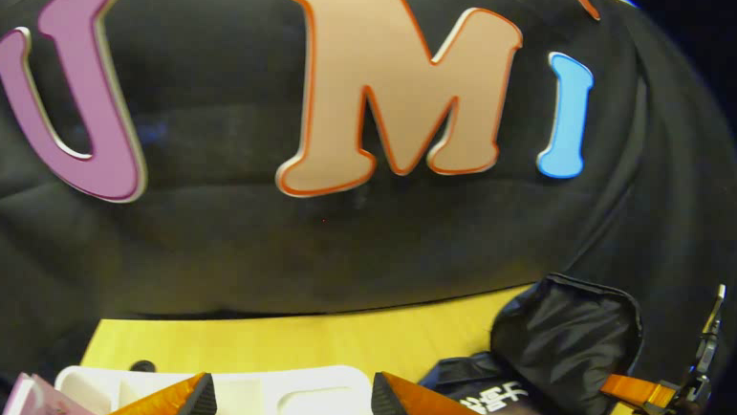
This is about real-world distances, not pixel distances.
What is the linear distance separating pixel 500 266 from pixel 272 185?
19.95 inches

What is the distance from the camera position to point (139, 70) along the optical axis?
217 millimetres

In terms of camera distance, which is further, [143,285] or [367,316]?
[367,316]

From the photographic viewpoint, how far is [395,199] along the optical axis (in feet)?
1.361

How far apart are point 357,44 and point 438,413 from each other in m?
0.323

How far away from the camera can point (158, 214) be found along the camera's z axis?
323mm

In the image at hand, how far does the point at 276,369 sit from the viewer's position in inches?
16.49

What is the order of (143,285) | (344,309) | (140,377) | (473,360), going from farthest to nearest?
(344,309)
(473,360)
(143,285)
(140,377)

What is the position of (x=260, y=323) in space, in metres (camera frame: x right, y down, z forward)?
(-0.196, 0.245, 0.505)

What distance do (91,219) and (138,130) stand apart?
18.1cm

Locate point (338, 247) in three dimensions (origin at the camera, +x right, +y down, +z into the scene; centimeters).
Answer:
(-4.2, 6.5, 43.7)

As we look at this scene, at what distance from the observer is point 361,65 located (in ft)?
0.923

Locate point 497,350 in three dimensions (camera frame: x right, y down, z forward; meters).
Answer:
(0.246, 0.268, 0.457)

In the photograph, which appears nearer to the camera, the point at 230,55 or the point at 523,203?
the point at 230,55

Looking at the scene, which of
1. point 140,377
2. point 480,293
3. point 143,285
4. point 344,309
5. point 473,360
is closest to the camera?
point 140,377

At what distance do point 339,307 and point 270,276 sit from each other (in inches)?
6.47

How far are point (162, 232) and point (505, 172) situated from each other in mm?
527

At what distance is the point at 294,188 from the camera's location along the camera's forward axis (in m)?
0.326

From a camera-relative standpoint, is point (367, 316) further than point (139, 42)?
Yes

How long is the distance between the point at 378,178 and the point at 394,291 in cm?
27.2

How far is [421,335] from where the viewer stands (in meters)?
0.558

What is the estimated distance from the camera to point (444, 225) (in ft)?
1.583

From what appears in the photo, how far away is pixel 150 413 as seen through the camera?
6.5 centimetres
